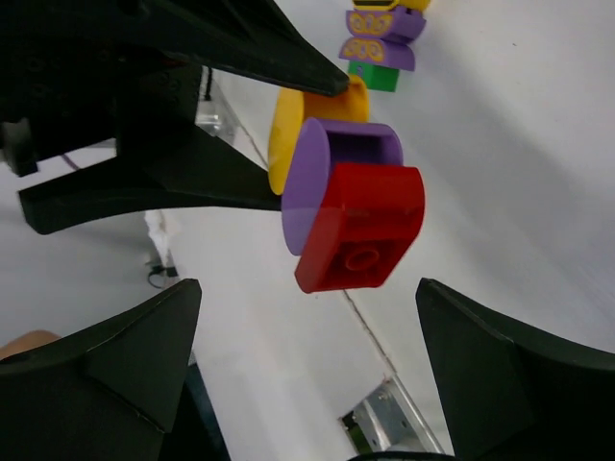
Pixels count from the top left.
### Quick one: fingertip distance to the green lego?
Approx. 23.0 centimetres.

